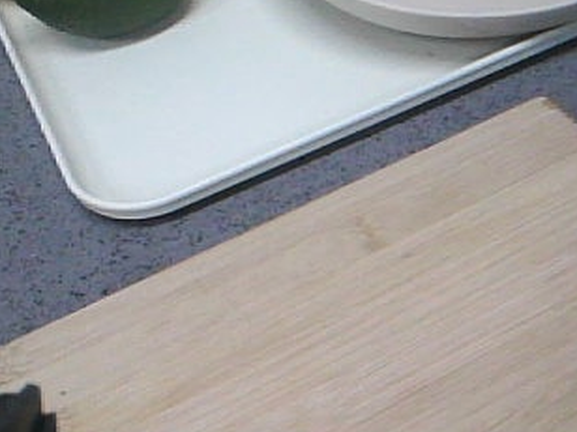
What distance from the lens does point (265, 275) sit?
320mm

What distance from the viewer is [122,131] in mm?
401

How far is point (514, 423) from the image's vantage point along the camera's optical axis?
0.270 metres

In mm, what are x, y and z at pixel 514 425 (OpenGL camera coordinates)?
(67, -62, -269)

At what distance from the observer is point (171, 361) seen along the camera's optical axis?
0.301 m

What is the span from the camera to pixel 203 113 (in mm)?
403

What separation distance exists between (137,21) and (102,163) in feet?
0.255

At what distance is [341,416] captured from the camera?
279 mm

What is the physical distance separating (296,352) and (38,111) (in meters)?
0.171

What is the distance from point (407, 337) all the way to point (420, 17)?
0.507 ft

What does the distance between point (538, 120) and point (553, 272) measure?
0.075m

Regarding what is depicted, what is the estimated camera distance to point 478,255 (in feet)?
1.031

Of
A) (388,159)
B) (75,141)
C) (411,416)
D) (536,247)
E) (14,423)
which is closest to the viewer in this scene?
(14,423)

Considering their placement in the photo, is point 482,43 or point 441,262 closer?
point 441,262

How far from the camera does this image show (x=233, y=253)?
1.079ft

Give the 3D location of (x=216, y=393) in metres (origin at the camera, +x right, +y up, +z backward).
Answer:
(-0.023, -0.056, -0.291)

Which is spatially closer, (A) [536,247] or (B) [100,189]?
(A) [536,247]

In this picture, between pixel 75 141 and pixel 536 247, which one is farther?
pixel 75 141

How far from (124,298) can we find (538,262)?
142 millimetres

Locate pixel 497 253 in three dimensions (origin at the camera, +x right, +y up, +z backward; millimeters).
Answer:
(72, -13, -314)

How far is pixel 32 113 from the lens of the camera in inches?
16.63

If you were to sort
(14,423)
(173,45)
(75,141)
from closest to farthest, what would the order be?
(14,423), (75,141), (173,45)

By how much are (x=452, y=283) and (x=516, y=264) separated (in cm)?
2.3
